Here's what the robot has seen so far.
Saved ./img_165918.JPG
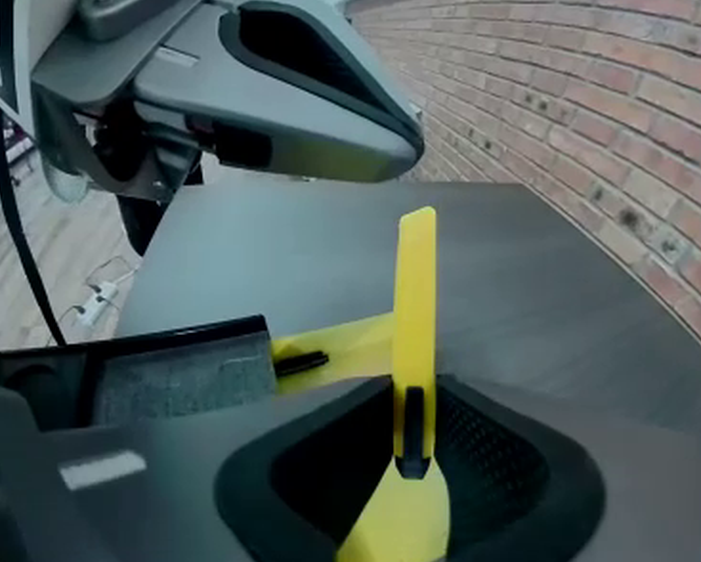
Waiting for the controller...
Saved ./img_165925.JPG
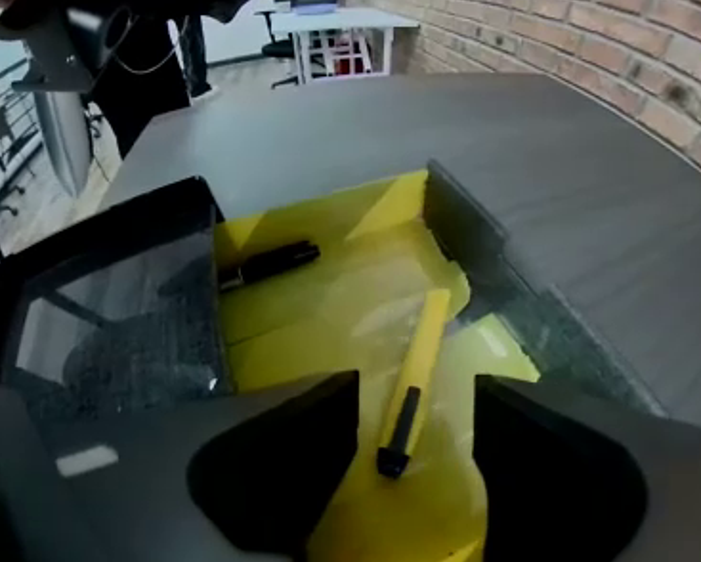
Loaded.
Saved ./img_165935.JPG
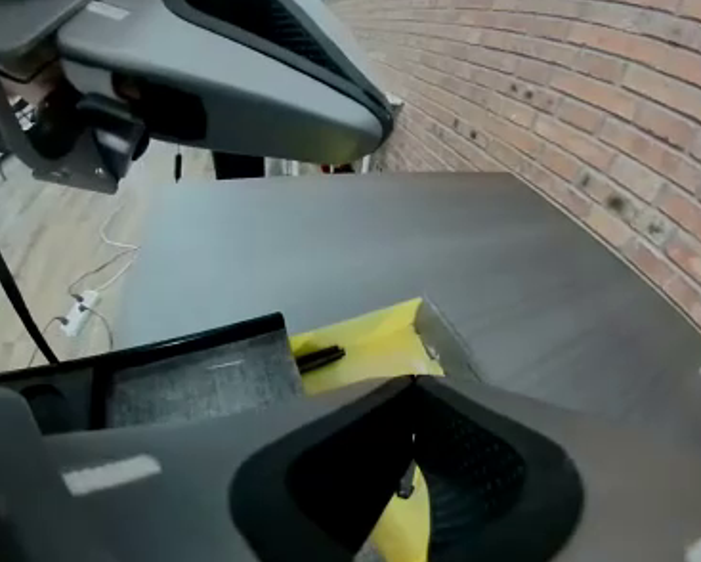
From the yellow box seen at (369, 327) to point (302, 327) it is 7.3 cm.
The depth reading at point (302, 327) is 31.1 cm.
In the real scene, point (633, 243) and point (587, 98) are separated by 32.7 cm, point to point.
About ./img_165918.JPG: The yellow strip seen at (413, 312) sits 10.8 cm from the camera.
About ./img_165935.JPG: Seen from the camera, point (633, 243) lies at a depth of 38.8 cm.
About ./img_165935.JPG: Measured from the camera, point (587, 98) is 39.8 cm away.
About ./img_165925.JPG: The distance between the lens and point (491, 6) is 51.3 cm.
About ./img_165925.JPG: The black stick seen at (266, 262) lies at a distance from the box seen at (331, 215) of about 5.1 cm.
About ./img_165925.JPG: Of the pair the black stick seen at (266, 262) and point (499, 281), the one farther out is the black stick seen at (266, 262).
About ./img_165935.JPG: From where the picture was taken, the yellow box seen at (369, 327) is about 28.3 cm away.
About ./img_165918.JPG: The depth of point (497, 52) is 63.0 cm.
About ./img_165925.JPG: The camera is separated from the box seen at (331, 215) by 18.6 cm.
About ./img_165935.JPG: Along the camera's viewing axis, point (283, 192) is 49.0 cm out.
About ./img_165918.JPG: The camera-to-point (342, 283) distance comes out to 36.7 cm.
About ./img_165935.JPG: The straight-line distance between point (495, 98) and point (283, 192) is 65.3 cm.
